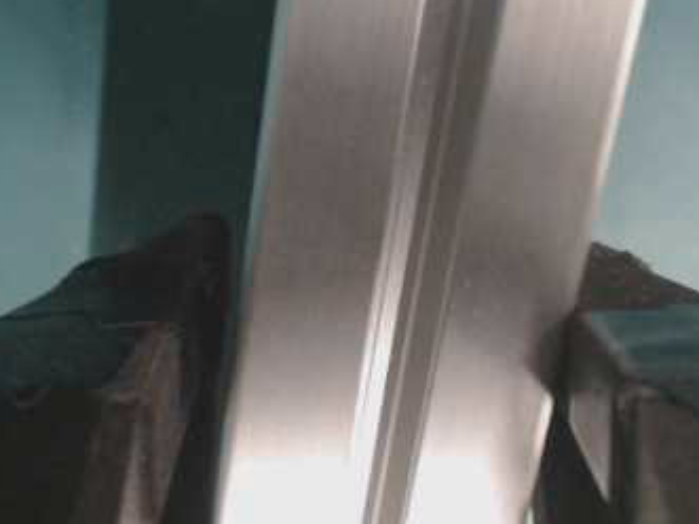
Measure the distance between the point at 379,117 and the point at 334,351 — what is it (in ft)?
0.07

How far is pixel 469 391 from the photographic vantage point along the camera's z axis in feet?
0.39

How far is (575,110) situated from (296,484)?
0.04m

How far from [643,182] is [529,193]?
70mm

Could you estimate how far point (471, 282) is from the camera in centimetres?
11.5

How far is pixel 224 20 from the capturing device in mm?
170

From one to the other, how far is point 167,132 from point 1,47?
2.4cm

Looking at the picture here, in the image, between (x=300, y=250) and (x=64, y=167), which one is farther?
(x=64, y=167)

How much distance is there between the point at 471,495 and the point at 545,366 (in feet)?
0.05

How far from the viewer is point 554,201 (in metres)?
0.11

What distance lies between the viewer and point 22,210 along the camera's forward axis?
18.2 centimetres

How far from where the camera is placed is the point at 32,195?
0.18 meters

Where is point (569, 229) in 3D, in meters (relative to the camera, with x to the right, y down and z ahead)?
(0.019, -0.003, 0.115)

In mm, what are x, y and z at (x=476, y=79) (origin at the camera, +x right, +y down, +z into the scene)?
(10, -15, 110)

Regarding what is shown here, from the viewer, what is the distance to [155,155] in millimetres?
177

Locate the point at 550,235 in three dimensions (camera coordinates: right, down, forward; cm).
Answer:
(1.7, -0.2, 11.5)

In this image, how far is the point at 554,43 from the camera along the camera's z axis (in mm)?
109

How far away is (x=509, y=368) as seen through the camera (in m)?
0.12

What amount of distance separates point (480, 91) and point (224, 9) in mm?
68
